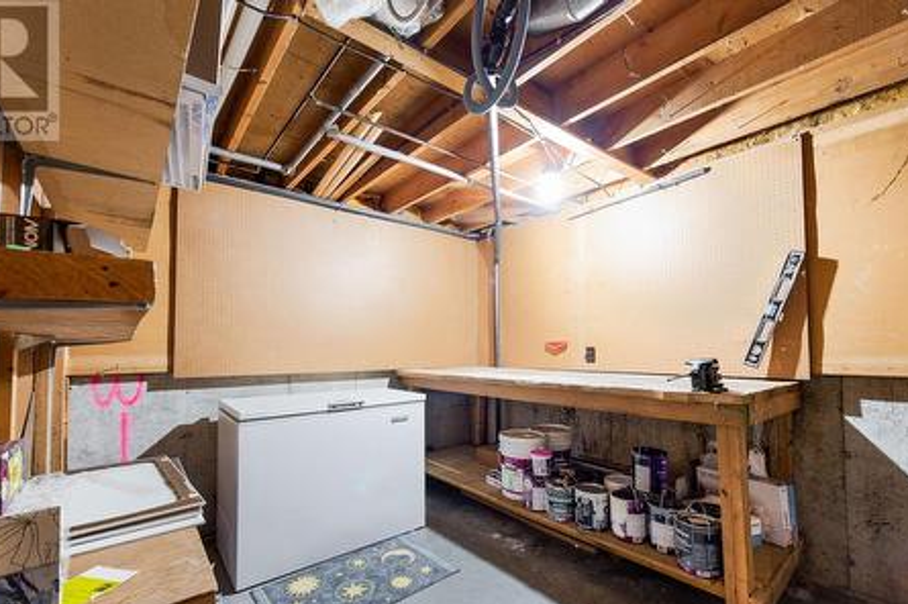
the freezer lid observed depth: 7 feet
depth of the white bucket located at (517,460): 7 feet
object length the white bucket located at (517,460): 1 foot
